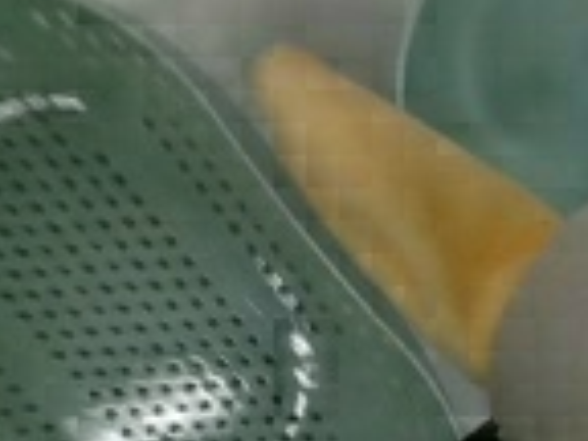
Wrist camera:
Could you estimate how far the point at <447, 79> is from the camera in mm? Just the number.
396
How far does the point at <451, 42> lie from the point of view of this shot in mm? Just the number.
397
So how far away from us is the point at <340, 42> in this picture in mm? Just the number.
413
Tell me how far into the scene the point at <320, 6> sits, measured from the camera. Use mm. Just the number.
412
